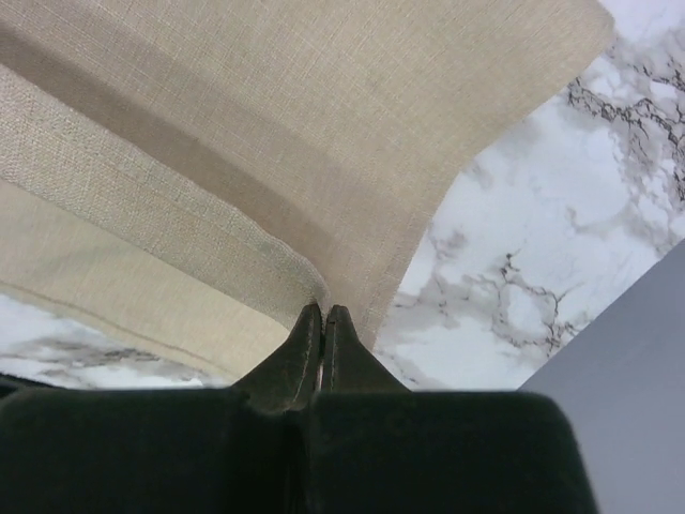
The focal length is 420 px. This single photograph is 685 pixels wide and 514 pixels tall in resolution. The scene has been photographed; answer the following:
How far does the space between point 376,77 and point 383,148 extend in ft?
0.10

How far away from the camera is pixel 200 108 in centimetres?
17.1

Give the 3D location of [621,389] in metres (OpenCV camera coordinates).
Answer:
(0.177, 0.084, 0.267)

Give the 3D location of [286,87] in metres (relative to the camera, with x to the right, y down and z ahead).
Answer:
(-0.024, -0.071, 0.172)

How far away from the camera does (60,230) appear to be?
0.633 ft

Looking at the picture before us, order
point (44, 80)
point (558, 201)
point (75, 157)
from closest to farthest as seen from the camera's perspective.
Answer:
point (75, 157) → point (44, 80) → point (558, 201)

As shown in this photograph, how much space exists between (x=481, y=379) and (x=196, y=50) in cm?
25.9

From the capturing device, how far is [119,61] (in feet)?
0.52

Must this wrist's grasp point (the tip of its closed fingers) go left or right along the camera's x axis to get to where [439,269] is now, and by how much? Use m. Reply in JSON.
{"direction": "right", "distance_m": 0.058}

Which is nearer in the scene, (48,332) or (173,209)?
(173,209)

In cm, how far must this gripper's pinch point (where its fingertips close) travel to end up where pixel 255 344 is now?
11.1

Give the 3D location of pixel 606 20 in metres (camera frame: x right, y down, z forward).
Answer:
(0.107, -0.098, 0.171)

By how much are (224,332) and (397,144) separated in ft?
0.46

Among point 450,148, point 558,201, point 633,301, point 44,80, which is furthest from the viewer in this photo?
point 633,301

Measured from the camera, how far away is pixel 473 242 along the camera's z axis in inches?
8.88

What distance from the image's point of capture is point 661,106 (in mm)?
194

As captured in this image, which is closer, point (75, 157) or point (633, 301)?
point (75, 157)

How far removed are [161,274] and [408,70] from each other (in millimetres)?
153

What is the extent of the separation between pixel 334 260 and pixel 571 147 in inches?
5.00

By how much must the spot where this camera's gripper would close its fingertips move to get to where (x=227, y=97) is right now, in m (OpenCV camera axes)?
(-0.042, -0.085, 0.021)

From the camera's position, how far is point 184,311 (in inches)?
8.98

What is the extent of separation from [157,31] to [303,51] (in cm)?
5.5

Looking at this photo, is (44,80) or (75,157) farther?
(44,80)

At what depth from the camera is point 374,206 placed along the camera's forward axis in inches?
8.08

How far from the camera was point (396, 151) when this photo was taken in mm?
194

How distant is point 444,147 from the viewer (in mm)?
195

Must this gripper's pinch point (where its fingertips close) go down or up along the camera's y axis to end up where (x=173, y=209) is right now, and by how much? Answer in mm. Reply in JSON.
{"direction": "up", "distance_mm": 35}
